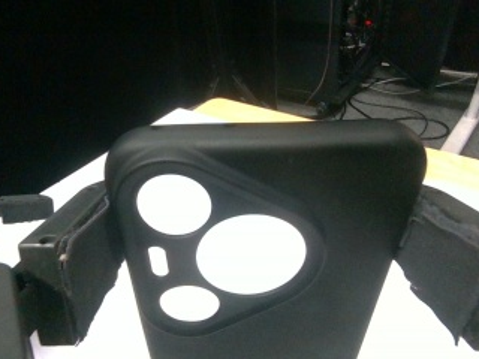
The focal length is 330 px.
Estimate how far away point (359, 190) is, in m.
0.076
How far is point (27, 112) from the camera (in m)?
0.938
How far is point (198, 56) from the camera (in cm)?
146.7
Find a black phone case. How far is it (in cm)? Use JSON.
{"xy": [324, 175], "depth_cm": 7.4}
